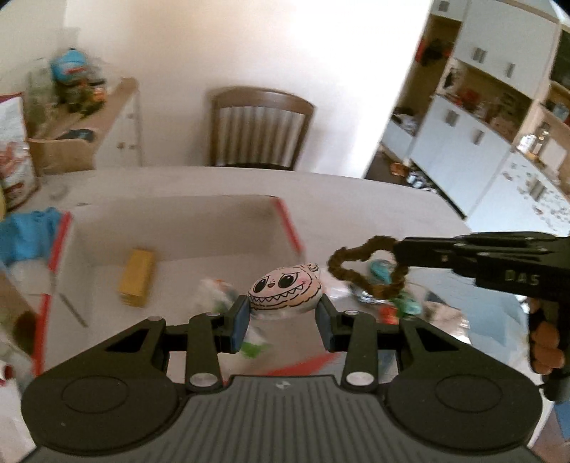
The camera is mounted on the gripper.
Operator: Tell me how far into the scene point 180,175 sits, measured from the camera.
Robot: 50.5cm
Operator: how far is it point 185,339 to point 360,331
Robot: 6.4cm
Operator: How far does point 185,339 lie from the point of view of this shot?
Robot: 9.0cm
